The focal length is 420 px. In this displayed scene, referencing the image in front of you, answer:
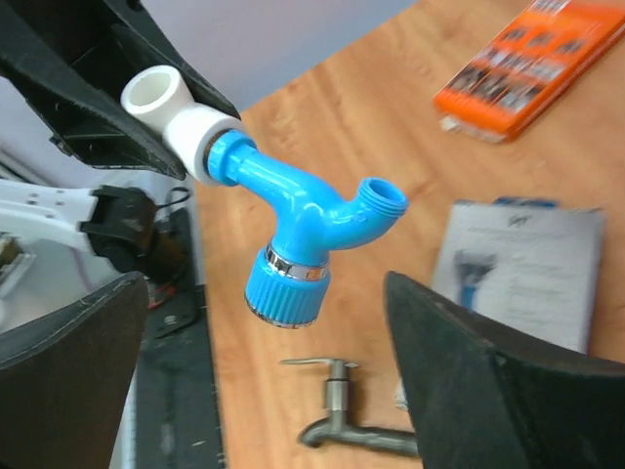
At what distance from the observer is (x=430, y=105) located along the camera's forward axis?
0.532m

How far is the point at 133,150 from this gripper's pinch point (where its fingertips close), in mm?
119

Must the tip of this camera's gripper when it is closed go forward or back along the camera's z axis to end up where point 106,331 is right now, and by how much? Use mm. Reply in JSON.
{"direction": "back", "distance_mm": 42}

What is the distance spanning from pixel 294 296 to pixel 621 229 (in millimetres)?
326

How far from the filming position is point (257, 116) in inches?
26.69

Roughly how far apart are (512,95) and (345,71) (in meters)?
0.260

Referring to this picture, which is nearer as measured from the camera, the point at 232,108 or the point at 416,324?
the point at 416,324

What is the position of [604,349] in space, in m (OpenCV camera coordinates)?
(0.217, 0.086, 0.335)

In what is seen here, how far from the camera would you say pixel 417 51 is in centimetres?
59.1

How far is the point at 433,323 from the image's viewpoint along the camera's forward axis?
10.8 centimetres

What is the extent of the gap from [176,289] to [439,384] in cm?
48.8

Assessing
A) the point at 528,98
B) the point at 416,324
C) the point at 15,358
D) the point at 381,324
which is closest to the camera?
the point at 15,358

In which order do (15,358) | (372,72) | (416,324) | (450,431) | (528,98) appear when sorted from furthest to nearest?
(372,72) → (528,98) → (416,324) → (450,431) → (15,358)

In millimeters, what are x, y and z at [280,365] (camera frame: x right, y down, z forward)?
(-34, 137, 437)

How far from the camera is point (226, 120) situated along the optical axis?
0.203 metres

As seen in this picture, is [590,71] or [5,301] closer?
[590,71]

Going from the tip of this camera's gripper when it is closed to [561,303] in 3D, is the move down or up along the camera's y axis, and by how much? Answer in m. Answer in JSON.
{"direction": "down", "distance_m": 0.034}

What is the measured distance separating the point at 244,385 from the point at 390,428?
0.158 meters

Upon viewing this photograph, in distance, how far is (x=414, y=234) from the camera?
450mm

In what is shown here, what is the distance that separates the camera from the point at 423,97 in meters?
0.542

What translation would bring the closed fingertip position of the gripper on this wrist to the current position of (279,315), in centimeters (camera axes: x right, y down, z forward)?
(0.7, 1.9, 3.8)

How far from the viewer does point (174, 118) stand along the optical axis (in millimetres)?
204

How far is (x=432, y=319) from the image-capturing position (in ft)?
0.353

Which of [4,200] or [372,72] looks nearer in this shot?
[4,200]

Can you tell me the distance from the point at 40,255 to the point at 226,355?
20.38 inches

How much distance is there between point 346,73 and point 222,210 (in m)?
0.277

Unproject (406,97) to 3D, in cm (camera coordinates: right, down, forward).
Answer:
(12.0, -17.7, 55.4)
